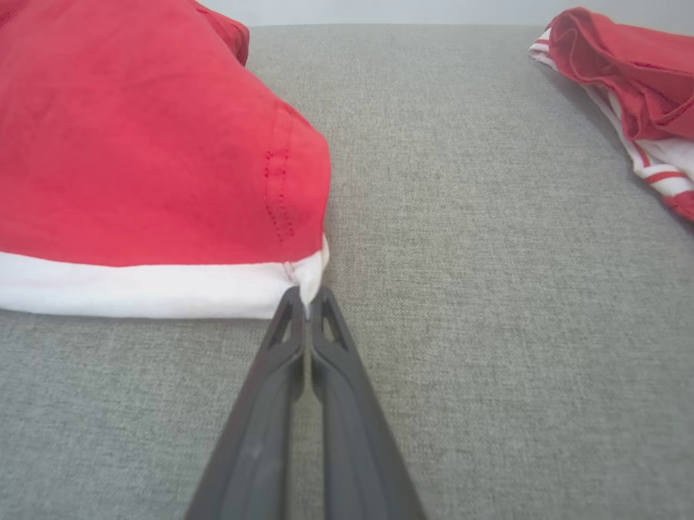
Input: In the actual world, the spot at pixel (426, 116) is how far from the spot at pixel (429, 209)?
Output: 0.07 meters or so.
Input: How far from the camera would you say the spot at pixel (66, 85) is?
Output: Roughly 0.15 meters.
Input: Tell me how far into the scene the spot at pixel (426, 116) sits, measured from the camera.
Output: 0.20 meters or so.
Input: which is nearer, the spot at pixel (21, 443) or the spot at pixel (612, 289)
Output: The spot at pixel (21, 443) is in front.
